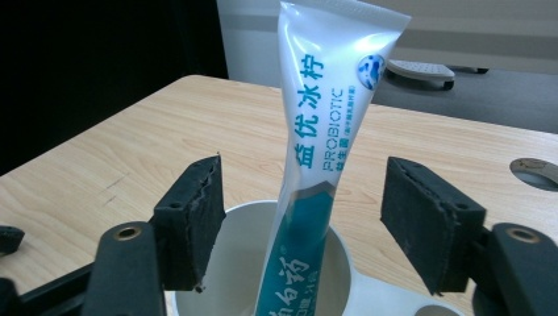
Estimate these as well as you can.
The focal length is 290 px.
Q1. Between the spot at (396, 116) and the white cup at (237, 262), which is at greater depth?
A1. When the spot at (396, 116) and the white cup at (237, 262) are compared by camera distance, the farther is the spot at (396, 116).

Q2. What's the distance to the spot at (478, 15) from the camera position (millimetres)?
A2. The distance from the camera to the spot at (478, 15) is 1020 millimetres.

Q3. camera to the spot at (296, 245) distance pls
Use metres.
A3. The camera is separated from the spot at (296, 245) by 0.092 metres.

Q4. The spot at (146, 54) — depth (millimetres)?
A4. Seen from the camera, the spot at (146, 54) lies at a depth of 1362 millimetres.

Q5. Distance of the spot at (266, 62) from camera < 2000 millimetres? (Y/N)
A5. Y

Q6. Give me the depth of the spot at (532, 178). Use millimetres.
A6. In camera coordinates, the spot at (532, 178) has a depth of 279 millimetres.

